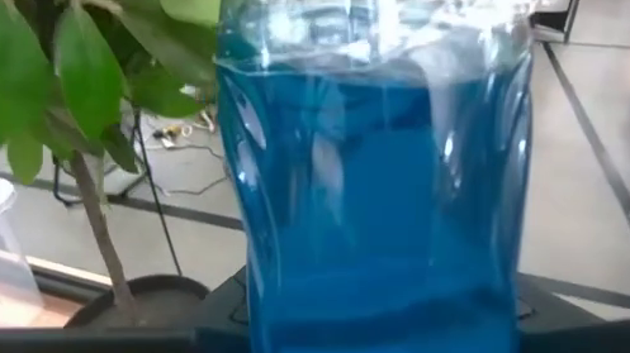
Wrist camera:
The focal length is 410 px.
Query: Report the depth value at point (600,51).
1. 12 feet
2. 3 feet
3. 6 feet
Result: 1. 12 feet
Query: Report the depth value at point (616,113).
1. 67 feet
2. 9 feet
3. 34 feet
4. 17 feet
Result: 2. 9 feet
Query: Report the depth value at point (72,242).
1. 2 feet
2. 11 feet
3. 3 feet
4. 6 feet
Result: 4. 6 feet
